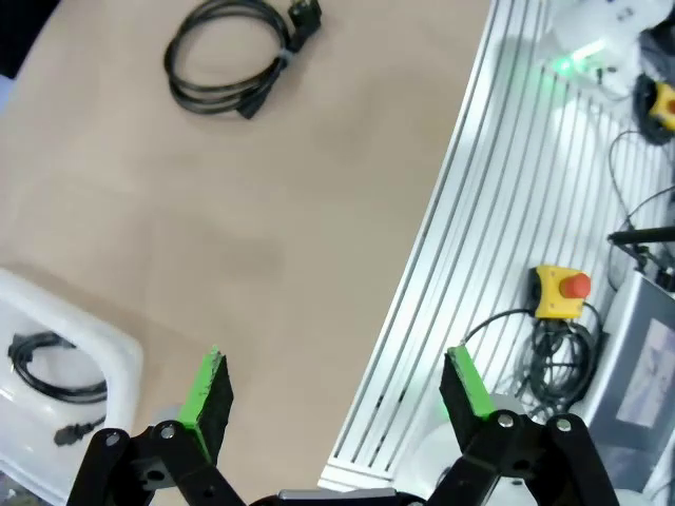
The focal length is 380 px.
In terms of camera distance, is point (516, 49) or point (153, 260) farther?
point (516, 49)

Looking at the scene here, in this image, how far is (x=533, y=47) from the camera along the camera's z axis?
1.872 ft

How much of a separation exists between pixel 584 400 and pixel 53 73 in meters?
0.974

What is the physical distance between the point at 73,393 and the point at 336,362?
0.312 meters

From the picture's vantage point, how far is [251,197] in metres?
0.393

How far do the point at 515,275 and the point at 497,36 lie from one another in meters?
0.427

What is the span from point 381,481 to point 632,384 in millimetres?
492

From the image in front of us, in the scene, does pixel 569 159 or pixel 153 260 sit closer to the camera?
pixel 153 260

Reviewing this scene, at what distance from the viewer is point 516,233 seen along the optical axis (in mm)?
570

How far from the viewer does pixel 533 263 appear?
1.880ft

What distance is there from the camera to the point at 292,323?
15.69 inches

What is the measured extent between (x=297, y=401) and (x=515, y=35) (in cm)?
70.1

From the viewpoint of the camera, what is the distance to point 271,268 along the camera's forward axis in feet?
1.299

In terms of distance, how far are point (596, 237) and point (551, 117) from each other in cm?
23.1

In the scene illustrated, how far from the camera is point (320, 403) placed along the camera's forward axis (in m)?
0.402

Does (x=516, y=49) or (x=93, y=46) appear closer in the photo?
(x=93, y=46)

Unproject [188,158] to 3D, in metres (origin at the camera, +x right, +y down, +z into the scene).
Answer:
(-0.161, -0.111, 0.387)

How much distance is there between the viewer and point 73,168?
0.376m

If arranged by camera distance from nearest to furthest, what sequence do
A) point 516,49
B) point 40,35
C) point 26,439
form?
1. point 26,439
2. point 40,35
3. point 516,49

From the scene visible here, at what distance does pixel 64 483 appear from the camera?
297 mm

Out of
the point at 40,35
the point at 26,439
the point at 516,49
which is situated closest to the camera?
the point at 26,439

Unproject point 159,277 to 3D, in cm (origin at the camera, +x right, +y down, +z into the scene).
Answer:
(-19.1, 1.8, 38.7)

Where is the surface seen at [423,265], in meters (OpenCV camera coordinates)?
(0.129, 0.006, 0.558)
